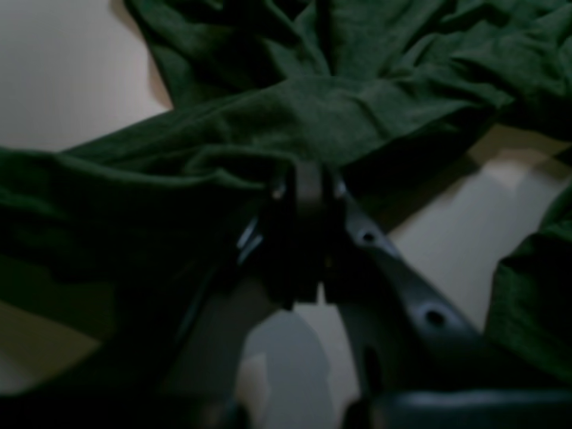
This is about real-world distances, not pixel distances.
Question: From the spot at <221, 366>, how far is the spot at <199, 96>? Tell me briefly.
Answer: Around 16.2 cm.

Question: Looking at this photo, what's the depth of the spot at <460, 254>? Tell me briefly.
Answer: Roughly 18.8 cm.

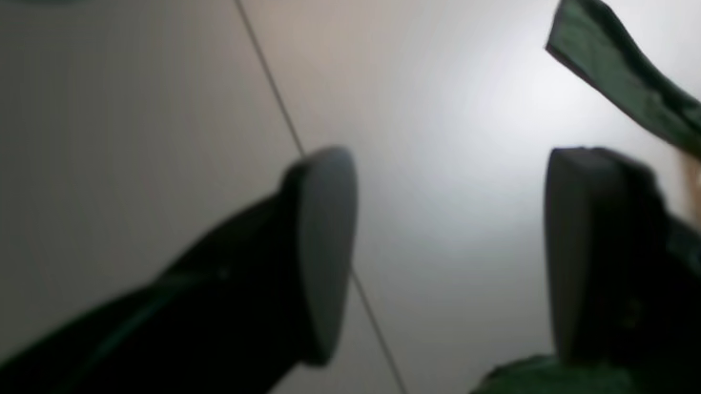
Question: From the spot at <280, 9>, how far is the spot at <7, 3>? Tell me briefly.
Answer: Around 13.4 cm.

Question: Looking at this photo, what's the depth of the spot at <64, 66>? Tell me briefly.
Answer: Roughly 28.2 cm.

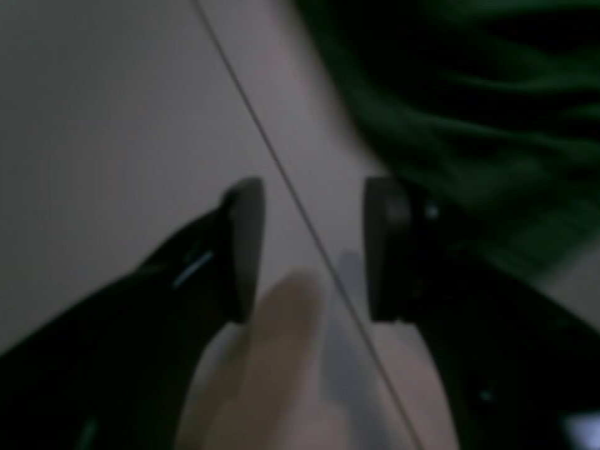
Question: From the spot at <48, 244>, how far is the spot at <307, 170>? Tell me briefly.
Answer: Around 10.5 cm.

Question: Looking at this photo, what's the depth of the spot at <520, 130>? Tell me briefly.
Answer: Roughly 14.9 cm.

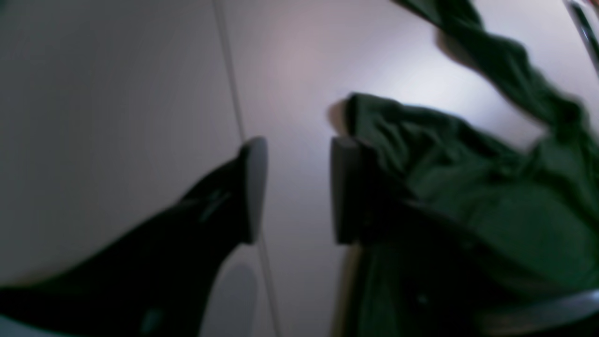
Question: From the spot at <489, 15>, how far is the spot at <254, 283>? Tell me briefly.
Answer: Around 42.5 cm.

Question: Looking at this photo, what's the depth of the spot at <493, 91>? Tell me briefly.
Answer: Roughly 30.7 cm.

